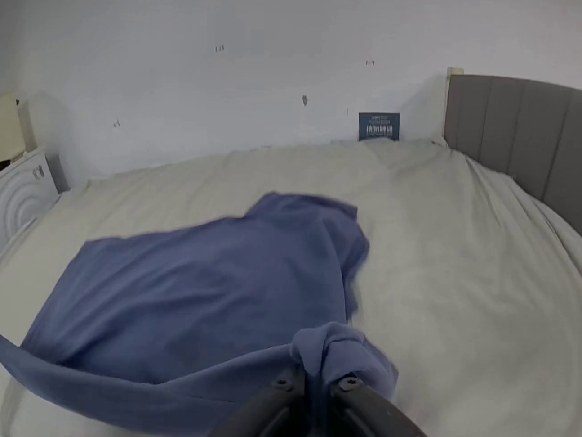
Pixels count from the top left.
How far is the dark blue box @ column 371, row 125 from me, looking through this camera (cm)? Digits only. 98.7
